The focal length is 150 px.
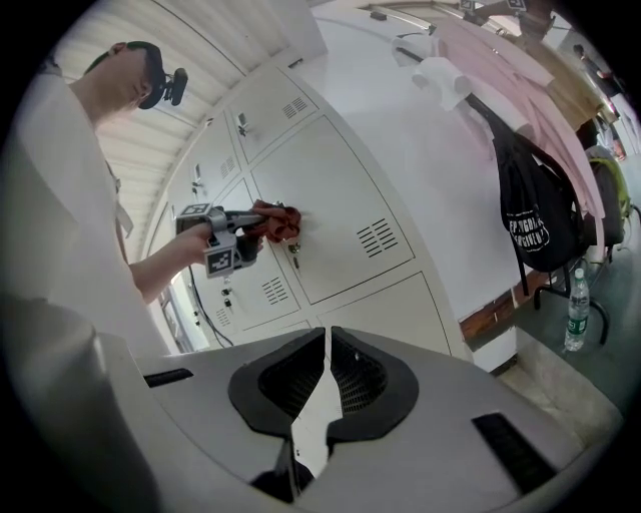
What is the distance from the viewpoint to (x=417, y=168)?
0.627 metres

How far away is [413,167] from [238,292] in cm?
92.0

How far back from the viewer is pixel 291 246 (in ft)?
1.180

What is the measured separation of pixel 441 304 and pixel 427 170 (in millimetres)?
682

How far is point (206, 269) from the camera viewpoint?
22.0cm

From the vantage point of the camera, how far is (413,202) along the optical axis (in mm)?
652

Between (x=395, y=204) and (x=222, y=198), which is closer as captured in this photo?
(x=395, y=204)

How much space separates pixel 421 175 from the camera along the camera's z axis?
0.626m

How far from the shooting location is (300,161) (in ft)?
1.119

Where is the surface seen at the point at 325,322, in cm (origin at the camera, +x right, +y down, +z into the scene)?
(0.3, 16.2, 34.7)

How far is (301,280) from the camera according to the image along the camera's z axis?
14.17 inches

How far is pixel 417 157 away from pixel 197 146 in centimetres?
106.2

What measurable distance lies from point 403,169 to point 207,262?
2.795 ft

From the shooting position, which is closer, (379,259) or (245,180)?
(379,259)

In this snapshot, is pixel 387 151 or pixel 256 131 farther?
pixel 387 151

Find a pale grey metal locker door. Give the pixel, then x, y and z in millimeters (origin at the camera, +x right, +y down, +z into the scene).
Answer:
(342, 200), at (39, -117, 317)

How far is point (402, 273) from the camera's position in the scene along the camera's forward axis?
0.943 feet

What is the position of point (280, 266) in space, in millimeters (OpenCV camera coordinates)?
(-109, 28, 376)
